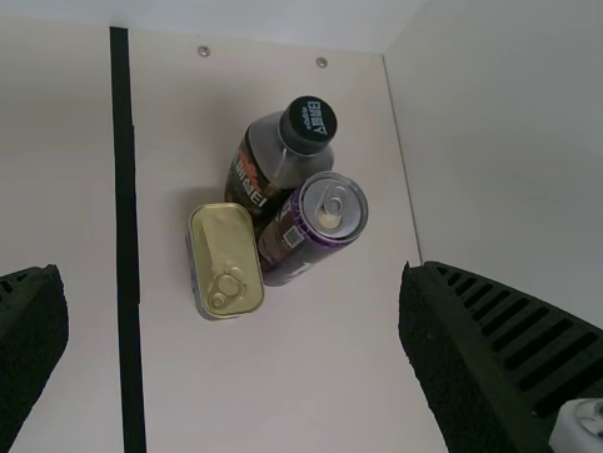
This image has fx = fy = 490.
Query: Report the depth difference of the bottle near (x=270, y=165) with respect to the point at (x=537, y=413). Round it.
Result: about 31 centimeters
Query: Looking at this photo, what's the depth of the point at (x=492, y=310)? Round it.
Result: about 9 centimeters
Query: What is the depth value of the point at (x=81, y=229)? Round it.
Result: about 43 centimeters
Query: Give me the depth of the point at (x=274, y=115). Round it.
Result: about 39 centimeters
